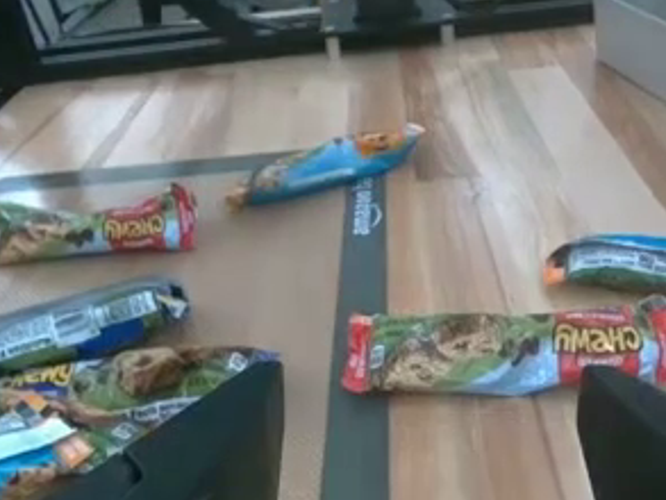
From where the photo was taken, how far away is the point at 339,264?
1.288ft

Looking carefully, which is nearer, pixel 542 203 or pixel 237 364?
pixel 237 364

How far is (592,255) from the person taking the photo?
1.108 ft

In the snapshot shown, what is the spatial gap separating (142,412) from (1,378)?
7.2cm

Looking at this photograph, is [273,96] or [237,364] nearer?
[237,364]

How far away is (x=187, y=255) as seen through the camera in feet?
1.374

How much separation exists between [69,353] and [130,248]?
11.0 centimetres

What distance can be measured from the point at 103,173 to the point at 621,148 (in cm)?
35.5

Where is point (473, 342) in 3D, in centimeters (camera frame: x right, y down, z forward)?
(5.6, 3.7, 29.2)

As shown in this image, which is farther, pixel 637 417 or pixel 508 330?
pixel 508 330

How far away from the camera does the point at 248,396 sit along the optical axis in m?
0.092

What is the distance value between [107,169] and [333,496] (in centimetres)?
35.2

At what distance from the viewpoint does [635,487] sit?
87 mm

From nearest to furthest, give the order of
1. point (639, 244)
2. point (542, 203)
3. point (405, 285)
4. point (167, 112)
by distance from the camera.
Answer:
point (639, 244), point (405, 285), point (542, 203), point (167, 112)

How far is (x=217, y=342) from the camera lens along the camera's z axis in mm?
347

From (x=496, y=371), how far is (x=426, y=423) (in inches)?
1.35

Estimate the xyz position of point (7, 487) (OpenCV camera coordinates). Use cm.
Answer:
(-10.8, 7.9, 24.8)

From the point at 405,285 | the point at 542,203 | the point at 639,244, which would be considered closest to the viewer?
the point at 639,244

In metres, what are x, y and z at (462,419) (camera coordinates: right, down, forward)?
(0.051, 0.066, 0.287)

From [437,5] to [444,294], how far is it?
1.467 feet

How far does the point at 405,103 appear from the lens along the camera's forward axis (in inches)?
22.95

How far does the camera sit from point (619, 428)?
0.297ft

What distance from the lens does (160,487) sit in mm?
67
